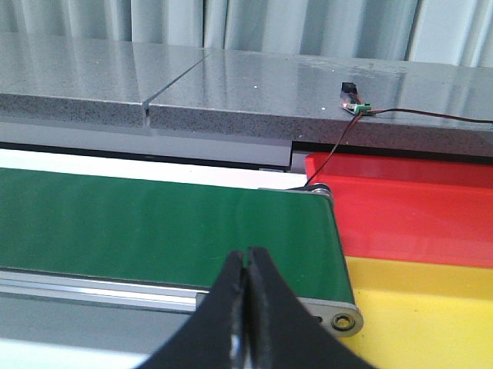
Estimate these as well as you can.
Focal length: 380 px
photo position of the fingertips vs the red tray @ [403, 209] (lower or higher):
Lower
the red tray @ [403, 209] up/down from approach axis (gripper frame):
Down by 5.9 inches
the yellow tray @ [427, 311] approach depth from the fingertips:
7.2 inches
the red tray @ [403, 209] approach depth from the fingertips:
14.5 inches
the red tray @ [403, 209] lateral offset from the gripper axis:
Right by 8.2 inches
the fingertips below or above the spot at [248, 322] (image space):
Above
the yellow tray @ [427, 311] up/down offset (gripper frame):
Down by 6.5 inches
